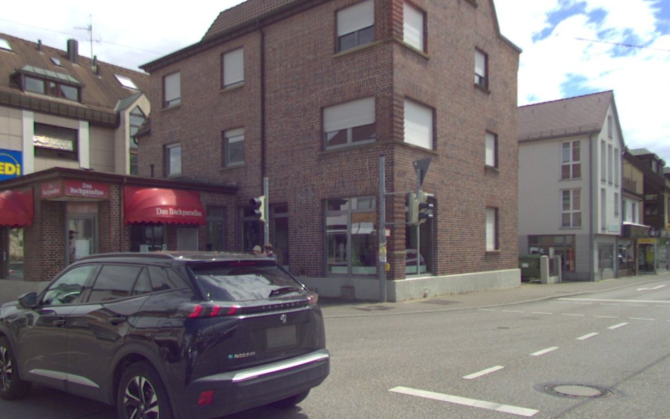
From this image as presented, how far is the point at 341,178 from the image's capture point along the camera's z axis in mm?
17090

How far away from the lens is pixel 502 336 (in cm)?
981

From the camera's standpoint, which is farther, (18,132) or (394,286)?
(18,132)

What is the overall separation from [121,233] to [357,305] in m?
14.0

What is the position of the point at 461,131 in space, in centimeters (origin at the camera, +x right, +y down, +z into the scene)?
(451, -270, 1995)

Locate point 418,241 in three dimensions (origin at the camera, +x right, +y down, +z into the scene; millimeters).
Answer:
(2628, 1000, 17168)

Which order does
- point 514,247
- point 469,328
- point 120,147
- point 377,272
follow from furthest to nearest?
point 120,147 > point 514,247 > point 377,272 > point 469,328

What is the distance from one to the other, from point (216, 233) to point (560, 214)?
2024cm

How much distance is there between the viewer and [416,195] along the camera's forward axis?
49.2 feet

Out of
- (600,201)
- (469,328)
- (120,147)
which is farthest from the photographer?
(120,147)

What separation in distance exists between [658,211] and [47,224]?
4296cm

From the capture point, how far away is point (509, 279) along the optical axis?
23.0 metres

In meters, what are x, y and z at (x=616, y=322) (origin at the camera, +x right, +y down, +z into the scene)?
(5.80, 2.29, 11.49)

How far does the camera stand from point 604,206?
31833 millimetres

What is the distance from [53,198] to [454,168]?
516 inches

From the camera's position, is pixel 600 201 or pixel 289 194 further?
pixel 600 201

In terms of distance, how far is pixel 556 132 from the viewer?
31779mm

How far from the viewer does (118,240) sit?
53.1 ft

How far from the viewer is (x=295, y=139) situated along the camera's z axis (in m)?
18.4

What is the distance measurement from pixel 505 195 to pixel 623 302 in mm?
7204

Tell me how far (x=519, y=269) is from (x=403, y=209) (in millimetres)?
10055

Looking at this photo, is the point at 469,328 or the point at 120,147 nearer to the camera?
the point at 469,328

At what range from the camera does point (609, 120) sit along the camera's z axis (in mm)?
33508
